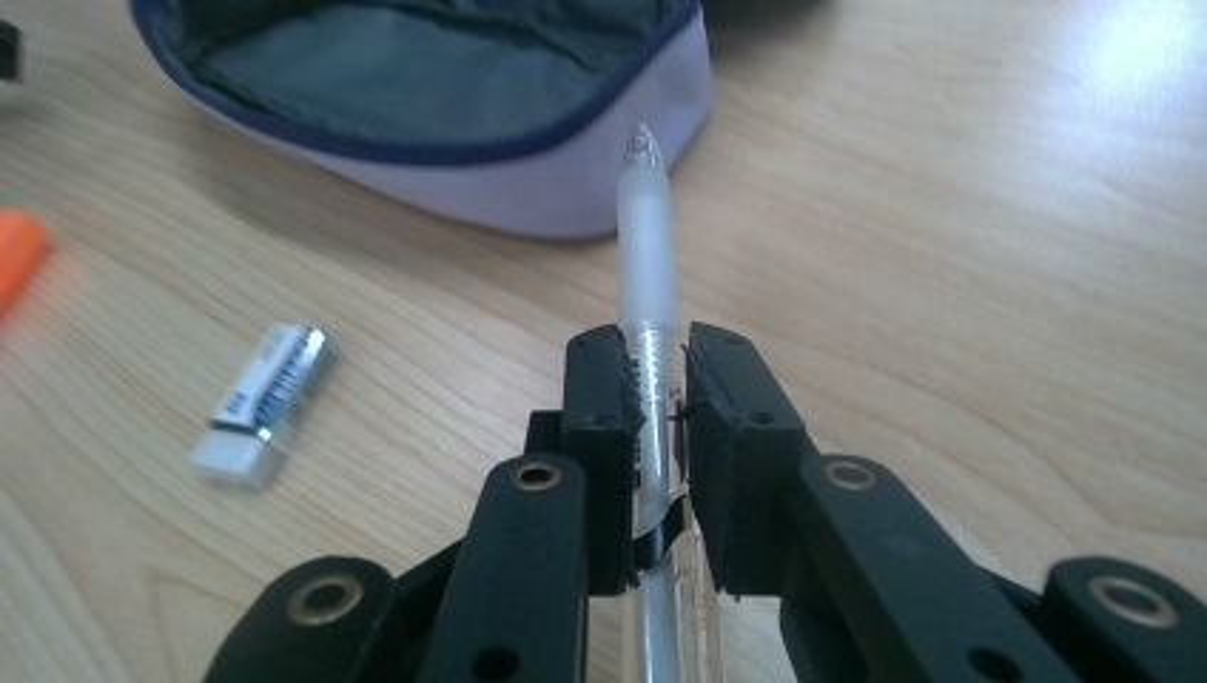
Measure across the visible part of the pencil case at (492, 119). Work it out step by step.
Real span ≈ 15.3 cm
Edges: (229, 119), (701, 119)
Apparent span = 701 − 229 = 472 px
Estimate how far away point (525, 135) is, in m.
0.158
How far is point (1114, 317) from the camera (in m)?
0.156
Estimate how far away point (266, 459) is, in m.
0.153
